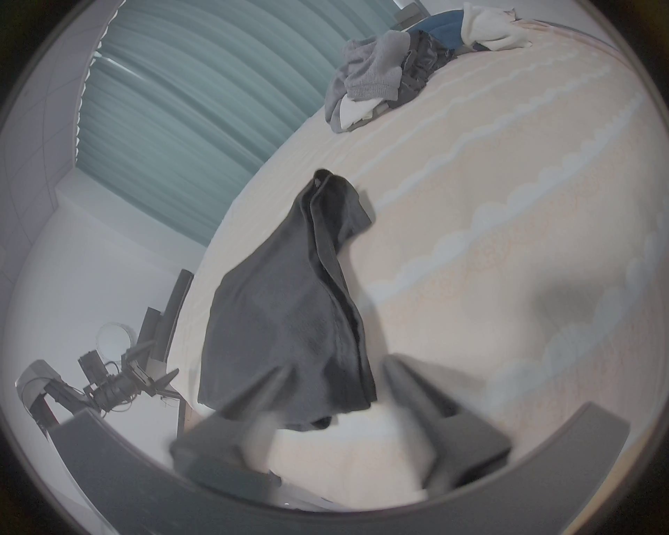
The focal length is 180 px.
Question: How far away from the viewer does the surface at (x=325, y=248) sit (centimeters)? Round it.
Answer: 15 cm

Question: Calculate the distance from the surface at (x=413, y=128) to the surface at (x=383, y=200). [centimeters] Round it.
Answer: 12 cm

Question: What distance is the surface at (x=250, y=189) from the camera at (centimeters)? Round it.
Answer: 92 cm

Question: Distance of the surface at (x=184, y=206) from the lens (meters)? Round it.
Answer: 1.72 m

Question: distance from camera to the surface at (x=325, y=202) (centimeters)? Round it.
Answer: 18 cm

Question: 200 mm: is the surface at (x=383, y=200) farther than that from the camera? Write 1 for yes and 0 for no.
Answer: 0

